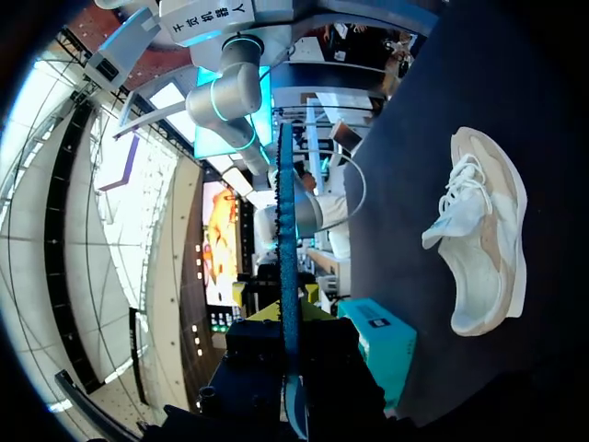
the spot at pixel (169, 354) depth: 12.9 ft
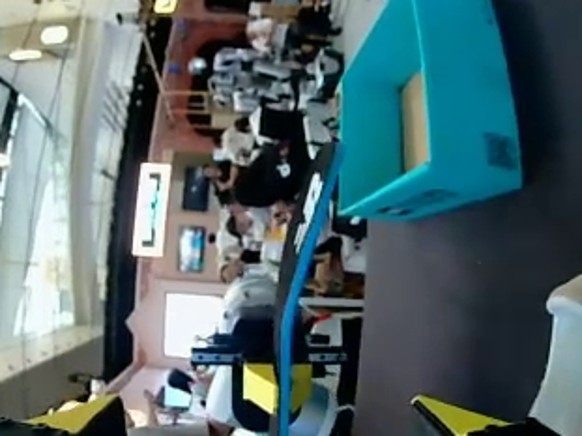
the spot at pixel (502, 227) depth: 1.5 ft
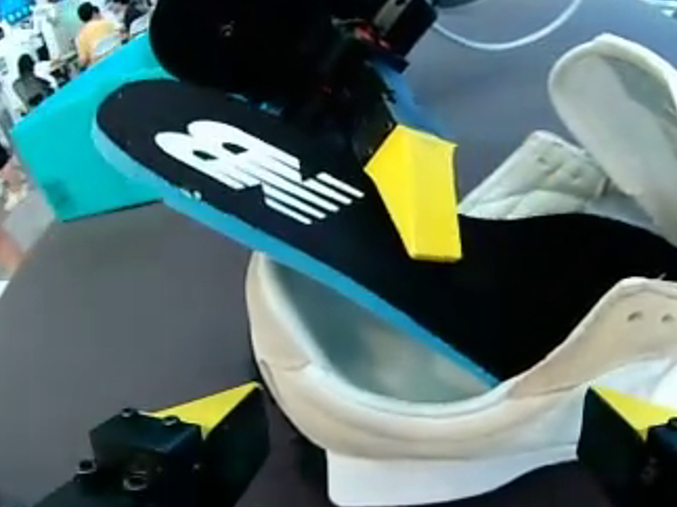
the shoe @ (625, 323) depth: 0.3 ft
